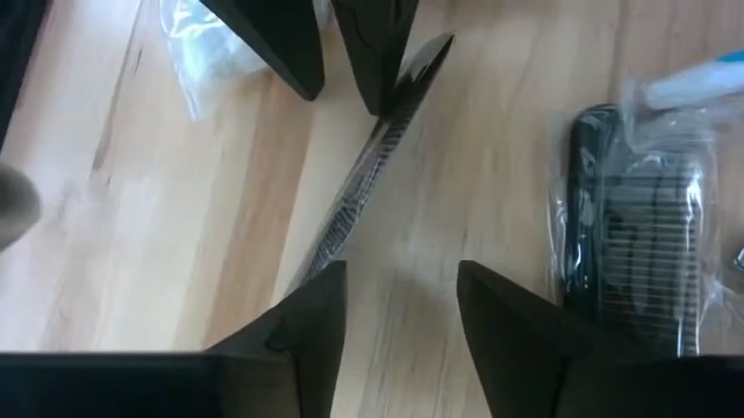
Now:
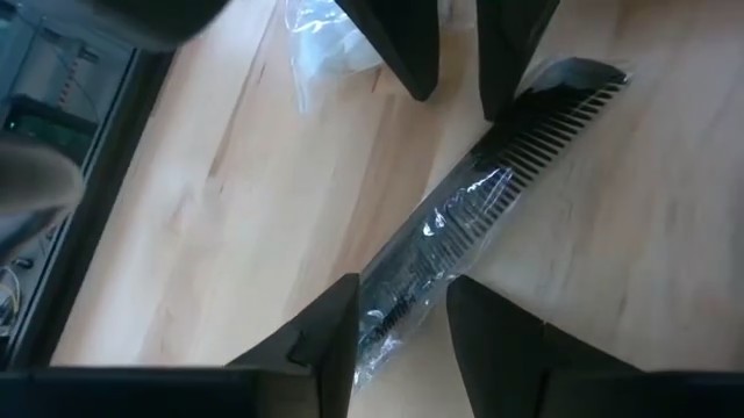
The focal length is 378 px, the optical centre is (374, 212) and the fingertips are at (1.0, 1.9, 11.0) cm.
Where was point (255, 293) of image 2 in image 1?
[152, 288]
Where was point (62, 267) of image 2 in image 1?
out of view
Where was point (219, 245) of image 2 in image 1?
[110, 240]
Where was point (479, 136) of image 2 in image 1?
[369, 129]
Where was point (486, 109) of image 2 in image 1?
[368, 105]
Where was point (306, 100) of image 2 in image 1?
[196, 105]
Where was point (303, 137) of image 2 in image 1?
[194, 135]
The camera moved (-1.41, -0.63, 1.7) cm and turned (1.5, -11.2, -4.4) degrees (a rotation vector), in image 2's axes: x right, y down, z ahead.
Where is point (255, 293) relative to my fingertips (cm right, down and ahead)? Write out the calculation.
In image 1: (152, 288)
Lens distortion: small
Without the rotation = (152, 288) rotated by (-1.5, 11.2, 4.4) degrees = (236, 278)
Parallax in x = 236 - 255 = -19 px
Pixels from centre = 236 - 374 = -138 px
Depth = (focal length * move right - pixels from centre * move ahead) / parallax = (378 * (-1.41) - (-138) * 1.7) / (-19) = (-532.98 - (-234.6)) / (-19) = -298.38 / (-19) = 15.7 cm
Right of the camera = (x - centre x) * depth / focal length = (255 - 374) * 15.7 / 378 = -4.9 cm
Down from the camera = (y - centre y) * depth / focal length = (293 - 212) * 15.7 / 378 = 3.4 cm
Offset = (right, down, depth) - fingertips = (-4.9, 3.4, 15.7) - (1.0, 1.9, 11.0) = (-5.9, 1.5, 4.7) cm
Between the fingers? no
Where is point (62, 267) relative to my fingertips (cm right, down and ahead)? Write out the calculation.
In image 1: out of view, so can't triangulate
Depth by eye: about 24.7 cm
Right of the camera: about -20.7 cm
Down from the camera: about 3.6 cm
Offset = (right, down, depth) - fingertips = (-20.7, 3.6, 24.7) - (1.0, 1.9, 11.0) = (-21.7, 1.7, 13.7) cm
Between the fingers? no
